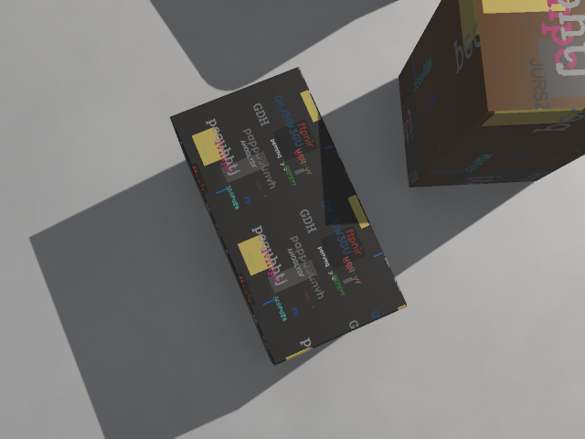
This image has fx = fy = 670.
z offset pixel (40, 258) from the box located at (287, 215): 7 cm
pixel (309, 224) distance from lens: 31 cm
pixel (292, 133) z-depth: 31 cm
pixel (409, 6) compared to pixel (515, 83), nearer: pixel (515, 83)
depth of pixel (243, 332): 37 cm
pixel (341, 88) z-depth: 40 cm
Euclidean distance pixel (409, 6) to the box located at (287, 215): 18 cm
